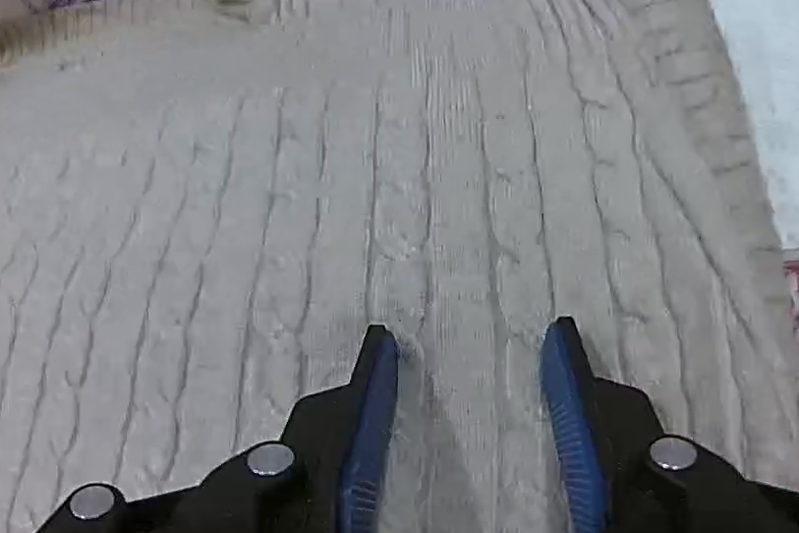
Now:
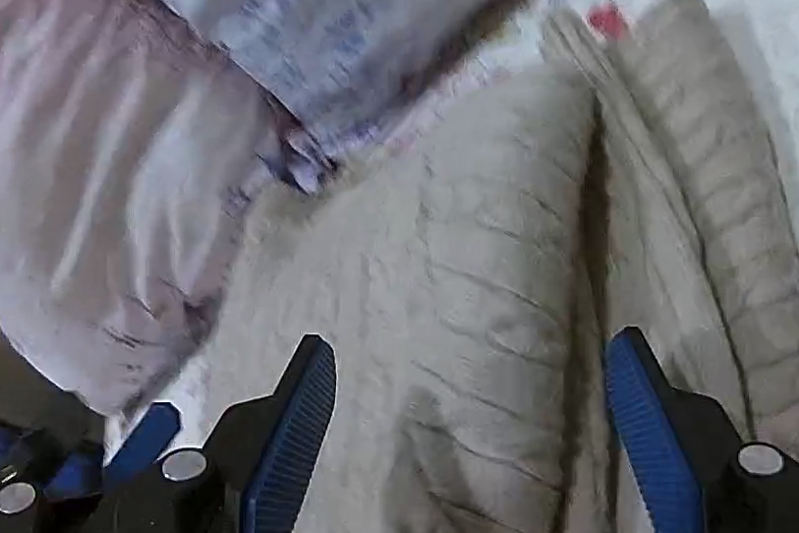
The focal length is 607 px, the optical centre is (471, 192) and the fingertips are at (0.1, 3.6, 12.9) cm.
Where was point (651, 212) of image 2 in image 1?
[657, 128]
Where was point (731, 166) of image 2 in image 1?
[725, 124]
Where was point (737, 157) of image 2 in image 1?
[731, 119]
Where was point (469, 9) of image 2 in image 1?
out of view
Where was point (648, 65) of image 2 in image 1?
[653, 13]
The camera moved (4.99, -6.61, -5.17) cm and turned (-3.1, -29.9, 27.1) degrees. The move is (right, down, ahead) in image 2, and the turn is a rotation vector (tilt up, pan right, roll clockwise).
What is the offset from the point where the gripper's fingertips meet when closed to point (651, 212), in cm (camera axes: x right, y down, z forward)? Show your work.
Same point in image 1: (657, 128)
Lens distortion: small
Without the rotation = (657, 128) rotated by (3.1, 29.9, -27.1) degrees = (1019, -136)
Shift in x = 1019 - 651 = 368 px
Pixels from centre = 1019 - 471 = 548 px
Depth = (focal length * move right - pixels from centre * move ahead) / shift = (607 * 4.99 - 548 * (-5.17)) / 368 = (3028.93 - (-2833.16)) / 368 = 5862.09 / 368 = 15.9 cm
Right of the camera: about 4.9 cm
Down from the camera: about 0.6 cm
Offset = (right, down, depth) - fingertips = (4.9, 0.6, 15.9) - (0.1, 3.6, 12.9) = (4.8, -3.0, 3.0) cm
Is that point where the fingertips would close? no
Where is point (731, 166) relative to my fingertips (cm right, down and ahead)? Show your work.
Same point in image 1: (725, 124)
Lens distortion: large, but it mostly cancels out here
Without the rotation = (725, 124) rotated by (3.1, 29.9, -27.1) degrees = (1138, -210)
Shift in x = 1138 - 731 = 407 px
Pixels from centre = 1138 - 471 = 667 px
Depth = (focal length * move right - pixels from centre * move ahead) / shift = (607 * 4.99 - 667 * (-5.17)) / 407 = (3028.93 - (-3448.39)) / 407 = 6477.32 / 407 = 15.9 cm
Right of the camera: about 7.3 cm
Down from the camera: about -0.7 cm
Offset = (right, down, depth) - fingertips = (7.3, -0.7, 15.9) - (0.1, 3.6, 12.9) = (7.2, -4.3, 3.0) cm
Is that point where the fingertips would close? no
